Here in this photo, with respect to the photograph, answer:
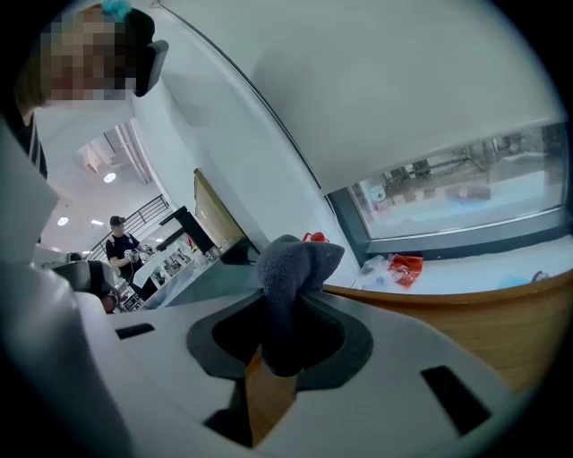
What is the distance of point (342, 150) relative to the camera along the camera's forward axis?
27.6 cm

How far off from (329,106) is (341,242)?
0.40 metres

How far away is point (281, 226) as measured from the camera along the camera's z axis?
1.014 ft

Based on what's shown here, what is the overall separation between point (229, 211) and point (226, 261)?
144 mm

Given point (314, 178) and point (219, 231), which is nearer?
point (314, 178)

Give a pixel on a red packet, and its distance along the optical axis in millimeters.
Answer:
(405, 266), 370 millimeters

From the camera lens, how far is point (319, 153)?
31.8 centimetres

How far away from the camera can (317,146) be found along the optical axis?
1.009 feet

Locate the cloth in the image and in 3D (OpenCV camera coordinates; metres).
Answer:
(290, 267), at (0.003, 0.032, 0.097)

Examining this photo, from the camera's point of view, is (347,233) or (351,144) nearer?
(351,144)

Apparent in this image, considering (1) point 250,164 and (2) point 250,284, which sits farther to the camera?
(1) point 250,164

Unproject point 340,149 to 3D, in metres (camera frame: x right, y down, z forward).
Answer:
(0.124, -0.173, 0.278)

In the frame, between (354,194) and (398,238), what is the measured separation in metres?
0.26

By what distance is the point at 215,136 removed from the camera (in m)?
0.24

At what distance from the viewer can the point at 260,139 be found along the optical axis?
30.9 cm

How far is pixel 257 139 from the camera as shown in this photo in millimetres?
303

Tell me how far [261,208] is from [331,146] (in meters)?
0.22

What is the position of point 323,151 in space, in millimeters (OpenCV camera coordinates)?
(91, -182, 307)

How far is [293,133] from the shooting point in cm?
32.5
